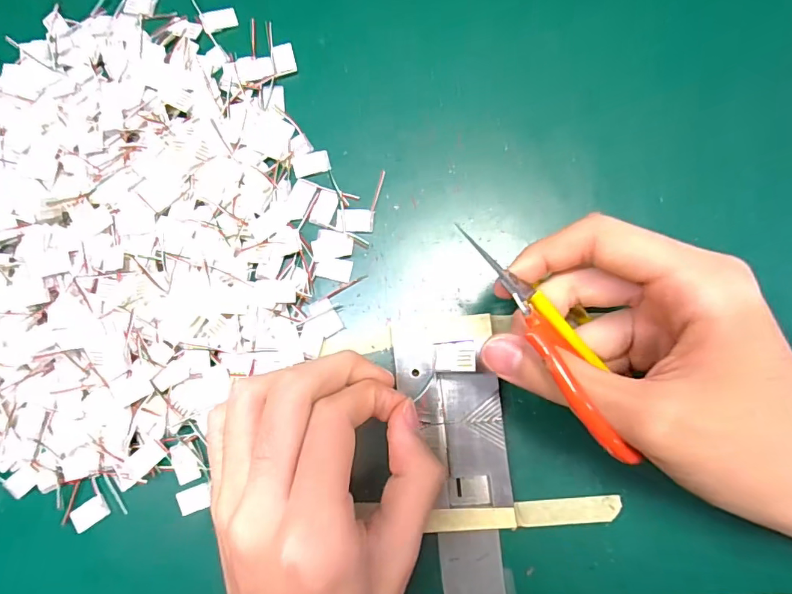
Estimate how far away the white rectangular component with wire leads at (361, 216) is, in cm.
25.2
